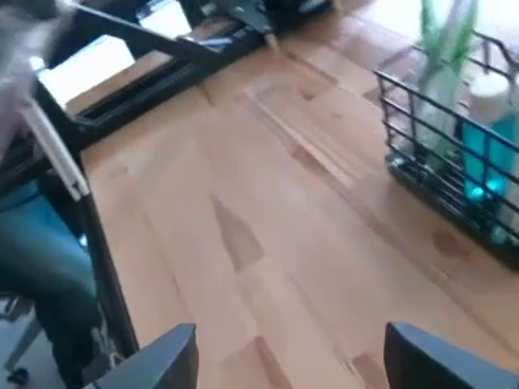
Before grasping the station near x=512, y=144, what lateral and vertical alignment move is needed, in inches? Tell me briefly.
=> Just 5.2 in to the right and 1.0 in up.
In the direction the fingers point, how far is the station near x=512, y=144 ahead of the jaws, in inches? Tell me briefly.
=> 6.6 in from the fingertips.
